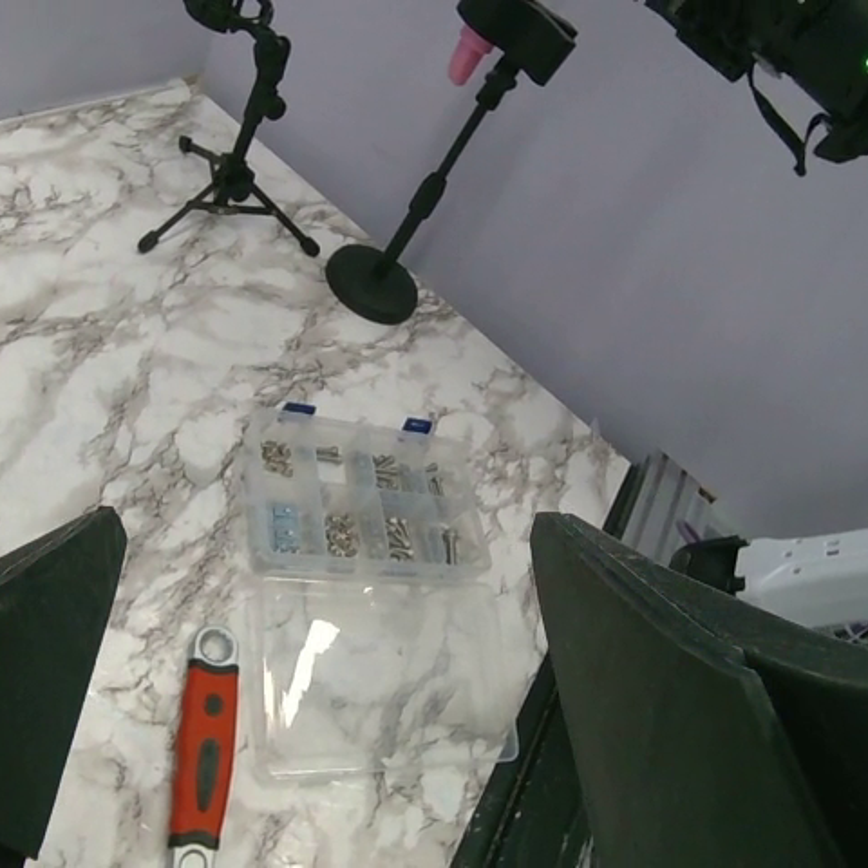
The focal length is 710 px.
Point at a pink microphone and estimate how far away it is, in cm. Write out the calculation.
Position in the image: (474, 46)
Edge pixels: (449, 75), (479, 36)
Span in the image = sqrt((479 - 449)^2 + (75 - 36)^2) = 49 px
Actual span: about 3.9 cm
Distance from the camera = focal length * actual span / span in the image = 710 * 3.9 / 49 = 56.5 cm
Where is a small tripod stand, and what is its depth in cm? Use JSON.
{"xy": [234, 179], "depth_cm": 69.3}
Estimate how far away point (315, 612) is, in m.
0.532
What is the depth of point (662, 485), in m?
0.832
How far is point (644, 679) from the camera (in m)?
0.093
